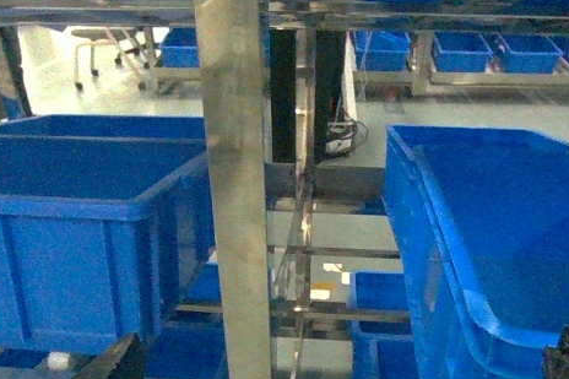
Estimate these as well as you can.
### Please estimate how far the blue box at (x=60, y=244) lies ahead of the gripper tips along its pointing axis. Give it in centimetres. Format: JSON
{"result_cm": 32.2}

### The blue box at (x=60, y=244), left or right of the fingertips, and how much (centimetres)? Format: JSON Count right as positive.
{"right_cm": -24.0}

